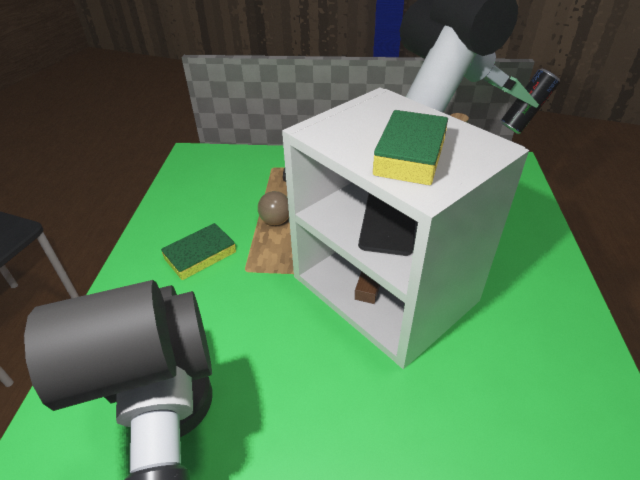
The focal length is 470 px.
Checking: how far is pixel <121, 24> from my camera right now? I need it in centimetres. Round it.
402
Checking: how far is the can at <525, 109> from my camera right now? I need it in centimetres. Round it.
100
Checking: how far is the sponge at <198, 250> from my camera right now? I need it in centimetres. Round it.
84
Checking: how far is the block at <366, 289> from my camera right now? I need it in centimetres. Round it.
74
Checking: how far is pixel <347, 187> from my camera right now? I need it in centimetres. Round it.
76
Checking: how far is pixel <346, 354> from my camera right now? I need it in centimetres. Round it.
70
